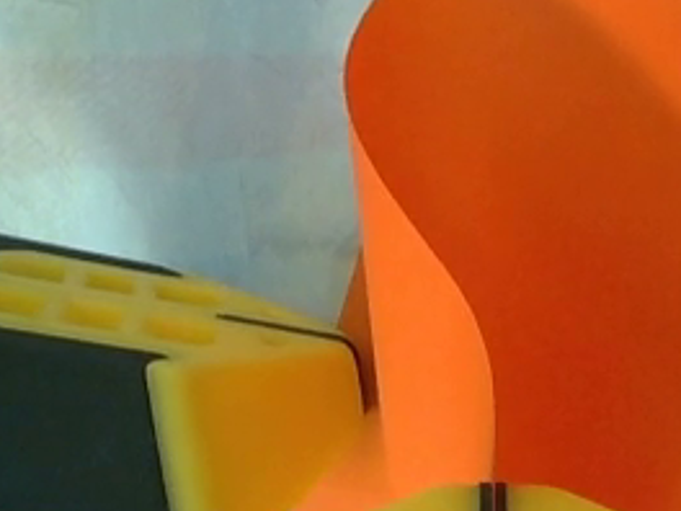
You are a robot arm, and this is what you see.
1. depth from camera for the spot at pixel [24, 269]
It's 16.8 cm away.
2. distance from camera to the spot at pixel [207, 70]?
20.5 cm, roughly.
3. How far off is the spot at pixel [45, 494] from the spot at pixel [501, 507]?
Best guess: 7.4 cm.
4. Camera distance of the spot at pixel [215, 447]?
Around 14.2 cm.
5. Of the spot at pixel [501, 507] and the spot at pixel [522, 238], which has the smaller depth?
That would be the spot at pixel [501, 507].
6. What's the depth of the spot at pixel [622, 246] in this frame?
I'd say 11.8 cm.
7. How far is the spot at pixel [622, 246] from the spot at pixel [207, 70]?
~11.1 cm
